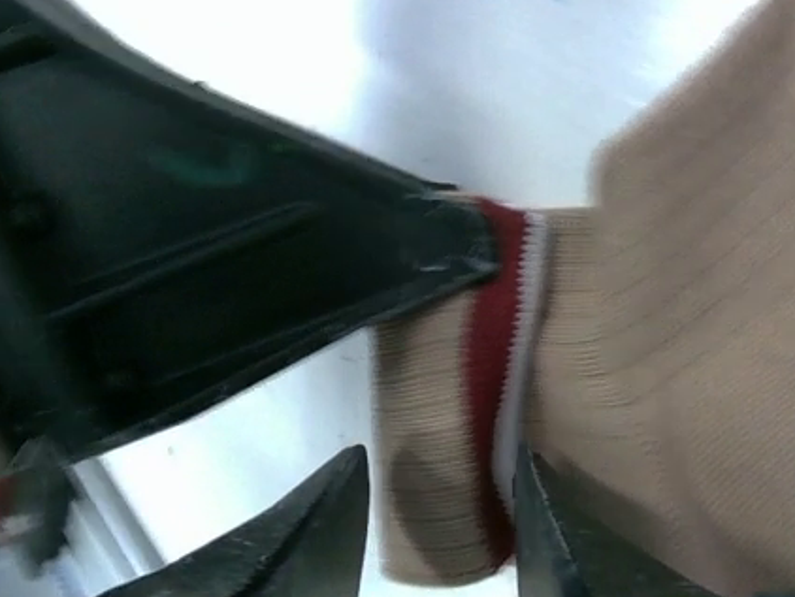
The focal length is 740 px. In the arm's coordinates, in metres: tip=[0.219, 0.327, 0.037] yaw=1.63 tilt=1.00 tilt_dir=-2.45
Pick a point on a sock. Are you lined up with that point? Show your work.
Sock: at (790, 306)
Going straight down, the gripper lands at: (471, 460)
Offset right in the picture ≈ 0.058 m
Offset up in the picture ≈ 0.034 m
Picture right, in the arm's axes = (cos(yaw), sin(yaw)) = (cos(1.63), sin(1.63)) = (-0.059, 0.998)
Picture up, in the arm's axes = (-sin(yaw), cos(yaw)) = (-0.998, -0.059)
Move = offset right × picture right + offset up × picture up = 0.058 × (-0.059, 0.998) + 0.034 × (-0.998, -0.059) = (-0.037, 0.056) m
Goal = tip + move = (0.219, 0.327) + (-0.037, 0.056) = (0.182, 0.383) m
Distance to move = √((-0.037)² + 0.056²) = 0.067 m
Lined up (within 0.02 m)? 0.067 ≥ 0.02, so no
